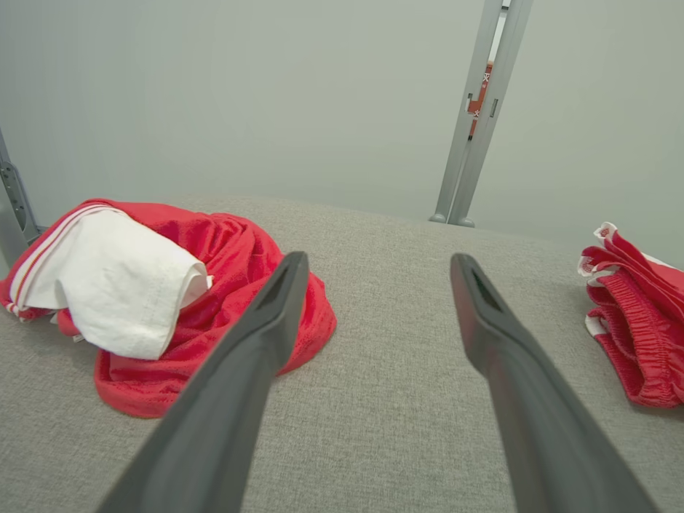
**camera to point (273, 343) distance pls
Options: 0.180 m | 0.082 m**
0.082 m

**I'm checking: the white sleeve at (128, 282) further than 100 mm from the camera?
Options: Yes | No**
Yes

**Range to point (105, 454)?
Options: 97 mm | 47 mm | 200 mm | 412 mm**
200 mm

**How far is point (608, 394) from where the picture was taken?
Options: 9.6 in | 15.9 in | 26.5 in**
9.6 in

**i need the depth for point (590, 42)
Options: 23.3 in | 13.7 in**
23.3 in

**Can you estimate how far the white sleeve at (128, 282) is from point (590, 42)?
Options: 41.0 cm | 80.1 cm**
80.1 cm

